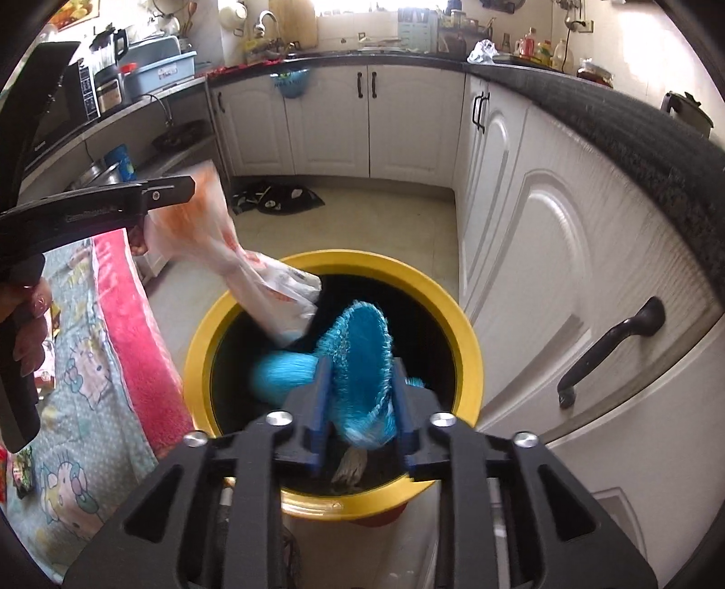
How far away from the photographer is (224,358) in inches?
10.15

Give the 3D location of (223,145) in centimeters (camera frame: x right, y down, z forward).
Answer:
(-78.0, -86.5, 126.8)

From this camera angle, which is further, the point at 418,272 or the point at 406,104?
the point at 406,104

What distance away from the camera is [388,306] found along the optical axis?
1.037ft

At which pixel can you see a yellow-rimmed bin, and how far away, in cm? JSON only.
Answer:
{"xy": [362, 260], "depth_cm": 30.8}

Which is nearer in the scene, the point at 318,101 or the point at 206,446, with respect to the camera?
the point at 206,446

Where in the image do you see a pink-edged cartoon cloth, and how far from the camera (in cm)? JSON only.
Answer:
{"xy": [123, 317], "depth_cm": 20.3}

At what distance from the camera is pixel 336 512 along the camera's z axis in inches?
5.69

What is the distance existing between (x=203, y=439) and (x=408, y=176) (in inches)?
54.47

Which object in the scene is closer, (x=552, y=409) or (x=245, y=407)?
(x=552, y=409)

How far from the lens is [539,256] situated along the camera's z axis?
0.899ft

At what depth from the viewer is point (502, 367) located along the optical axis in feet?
1.126

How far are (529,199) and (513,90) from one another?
22.1cm

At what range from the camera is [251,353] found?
301 millimetres

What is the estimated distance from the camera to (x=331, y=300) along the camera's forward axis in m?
0.330

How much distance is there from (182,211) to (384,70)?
1.157 m

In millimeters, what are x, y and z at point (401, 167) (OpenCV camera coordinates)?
(200, -628, 1232)

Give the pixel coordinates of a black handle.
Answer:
(612,344)

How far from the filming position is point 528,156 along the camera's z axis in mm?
307

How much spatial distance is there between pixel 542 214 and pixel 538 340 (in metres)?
0.149

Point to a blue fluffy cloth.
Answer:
(362, 359)
